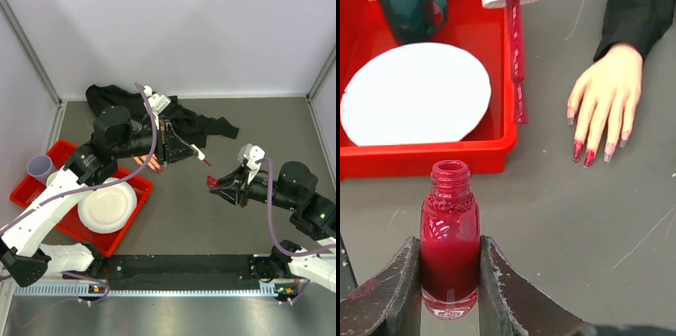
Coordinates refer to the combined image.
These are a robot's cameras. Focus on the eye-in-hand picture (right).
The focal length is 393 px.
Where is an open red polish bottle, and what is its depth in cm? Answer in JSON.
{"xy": [450, 239], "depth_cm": 11.9}
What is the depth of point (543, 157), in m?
0.517
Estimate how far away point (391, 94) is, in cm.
57.4
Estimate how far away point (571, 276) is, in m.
0.432
